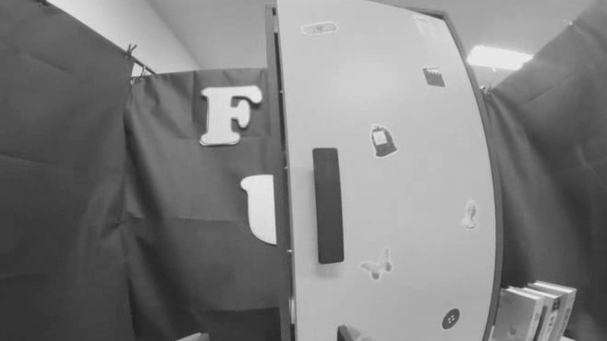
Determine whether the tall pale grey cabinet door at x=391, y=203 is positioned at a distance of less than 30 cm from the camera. no
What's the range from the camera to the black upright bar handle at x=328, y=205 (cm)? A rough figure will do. ~40 cm
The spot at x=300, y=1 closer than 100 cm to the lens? yes
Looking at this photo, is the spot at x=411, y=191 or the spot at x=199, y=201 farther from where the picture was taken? the spot at x=199, y=201
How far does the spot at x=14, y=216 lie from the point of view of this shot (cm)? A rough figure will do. ~49 cm
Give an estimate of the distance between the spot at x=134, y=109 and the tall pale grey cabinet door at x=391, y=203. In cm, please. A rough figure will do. ~118 cm
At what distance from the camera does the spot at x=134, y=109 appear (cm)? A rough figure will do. ~113 cm
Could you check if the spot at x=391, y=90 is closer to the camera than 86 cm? yes
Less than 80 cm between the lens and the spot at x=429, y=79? yes
